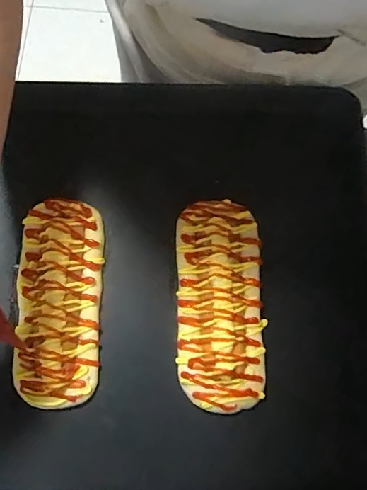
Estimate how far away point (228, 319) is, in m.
0.36
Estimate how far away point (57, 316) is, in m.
0.36
